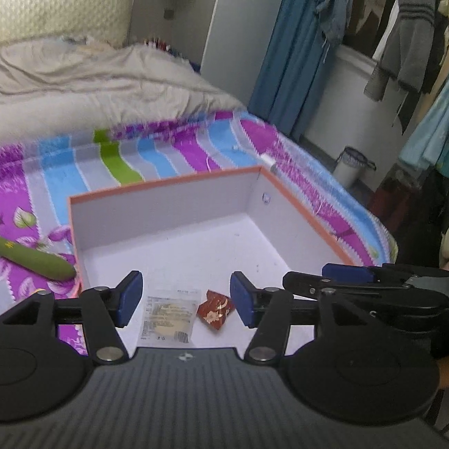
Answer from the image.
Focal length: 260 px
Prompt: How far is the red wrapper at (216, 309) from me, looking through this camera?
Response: Roughly 13 inches.

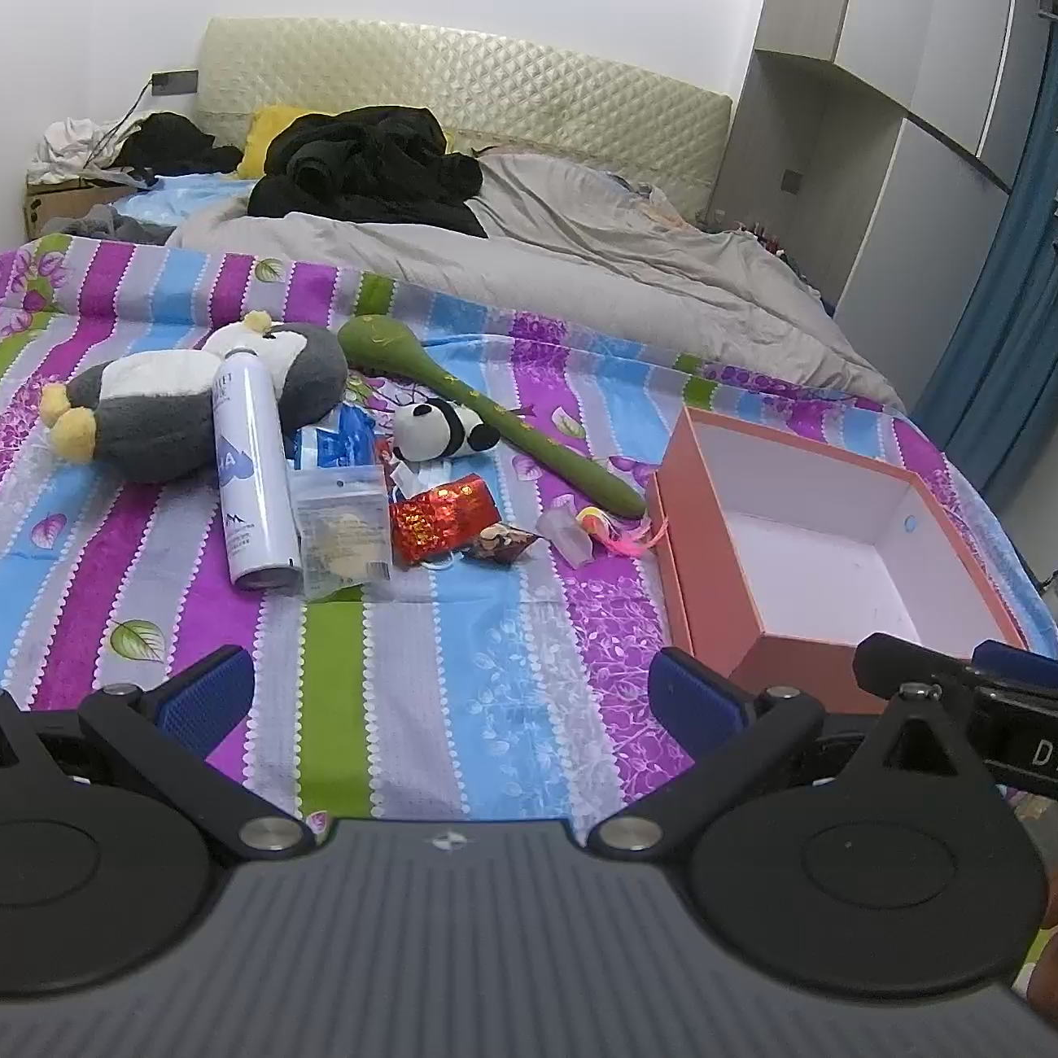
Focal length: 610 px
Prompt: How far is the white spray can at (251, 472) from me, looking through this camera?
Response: Roughly 19 inches.

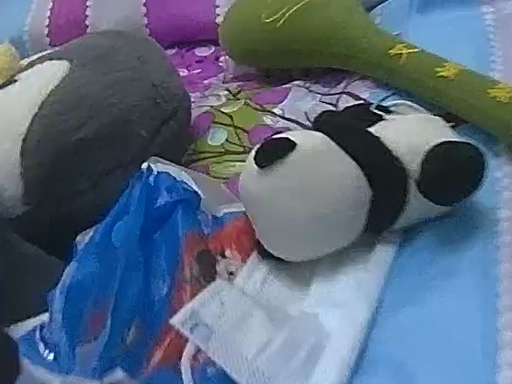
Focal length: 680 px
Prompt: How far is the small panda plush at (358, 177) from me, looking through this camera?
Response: Roughly 11 inches.

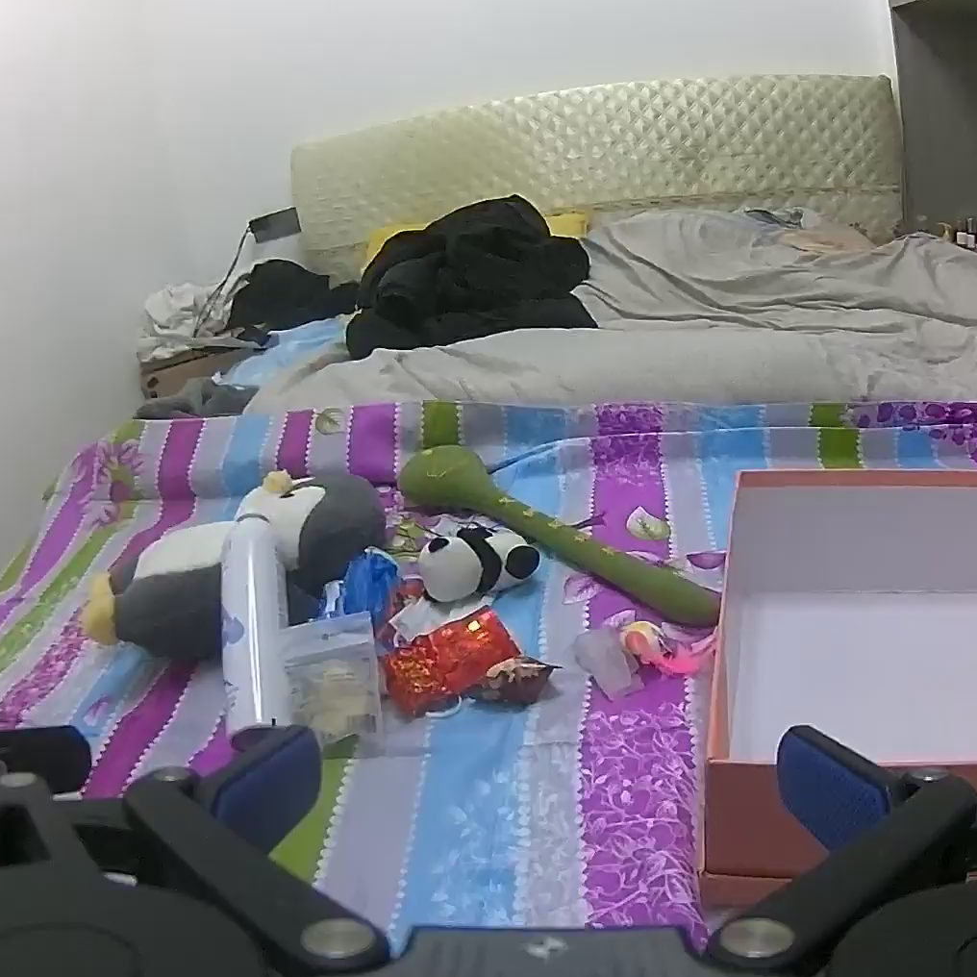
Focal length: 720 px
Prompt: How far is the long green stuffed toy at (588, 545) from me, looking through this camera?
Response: Roughly 26 inches.

